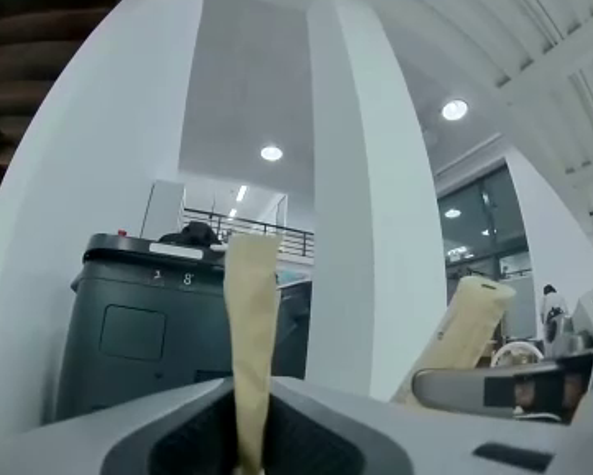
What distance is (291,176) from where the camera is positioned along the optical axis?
617.5 cm

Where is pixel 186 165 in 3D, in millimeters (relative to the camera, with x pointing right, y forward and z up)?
(-2667, 5660, 1852)

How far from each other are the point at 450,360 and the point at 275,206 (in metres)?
6.70

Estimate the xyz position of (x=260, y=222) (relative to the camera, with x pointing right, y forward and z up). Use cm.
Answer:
(-95.6, 658.3, 40.6)

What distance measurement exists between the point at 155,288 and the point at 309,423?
1.905 feet

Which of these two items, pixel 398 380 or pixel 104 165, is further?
pixel 104 165

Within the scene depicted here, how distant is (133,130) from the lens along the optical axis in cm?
107.3

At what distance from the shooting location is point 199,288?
0.58m

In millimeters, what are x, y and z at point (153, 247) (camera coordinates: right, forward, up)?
(-324, 504, -19)

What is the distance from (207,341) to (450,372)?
0.55 meters

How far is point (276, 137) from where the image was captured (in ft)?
16.37

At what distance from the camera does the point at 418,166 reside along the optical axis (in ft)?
1.88

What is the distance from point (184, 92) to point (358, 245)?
108.40 inches

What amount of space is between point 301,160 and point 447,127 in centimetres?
312.4

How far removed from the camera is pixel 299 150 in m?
5.34

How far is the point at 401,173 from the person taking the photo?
1.756 ft

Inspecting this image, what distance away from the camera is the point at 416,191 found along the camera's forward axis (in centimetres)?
53.9

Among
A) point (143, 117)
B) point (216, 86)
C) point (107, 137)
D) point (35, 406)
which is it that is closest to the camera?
point (35, 406)

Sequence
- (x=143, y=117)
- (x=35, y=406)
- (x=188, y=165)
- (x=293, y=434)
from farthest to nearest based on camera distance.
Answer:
1. (x=188, y=165)
2. (x=143, y=117)
3. (x=35, y=406)
4. (x=293, y=434)

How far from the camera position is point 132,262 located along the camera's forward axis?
523 millimetres

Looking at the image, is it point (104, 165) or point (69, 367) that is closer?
point (69, 367)

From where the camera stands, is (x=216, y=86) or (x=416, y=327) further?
(x=216, y=86)

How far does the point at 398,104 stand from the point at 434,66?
1.11 m
